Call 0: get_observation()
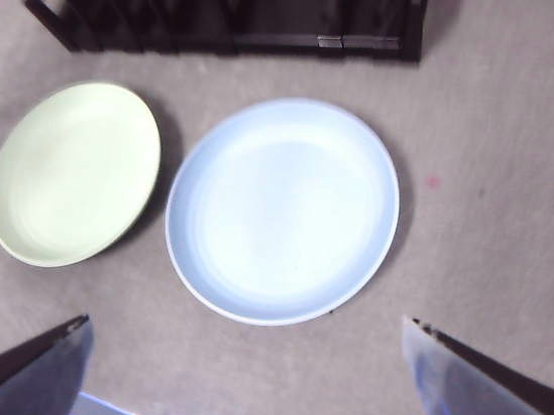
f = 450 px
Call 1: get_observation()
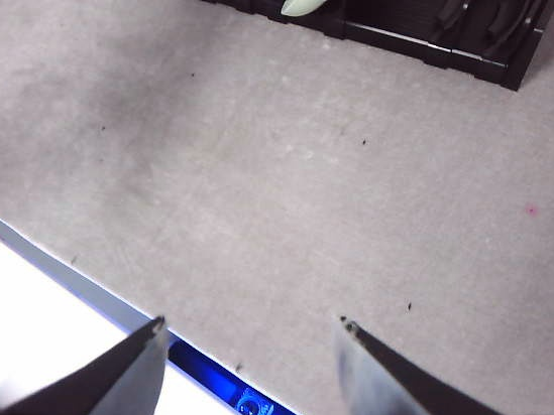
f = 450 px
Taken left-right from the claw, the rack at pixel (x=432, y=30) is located 7 inches right.
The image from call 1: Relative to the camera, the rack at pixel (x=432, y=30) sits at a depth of 18 inches.
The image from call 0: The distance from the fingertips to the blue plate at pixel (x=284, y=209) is 11 inches.
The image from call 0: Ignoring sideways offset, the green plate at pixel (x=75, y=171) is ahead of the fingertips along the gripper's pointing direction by 14 inches.
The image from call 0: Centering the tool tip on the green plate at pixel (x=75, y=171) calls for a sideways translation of 8 inches left.
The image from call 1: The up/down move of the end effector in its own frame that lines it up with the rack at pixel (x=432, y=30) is 4 inches up.
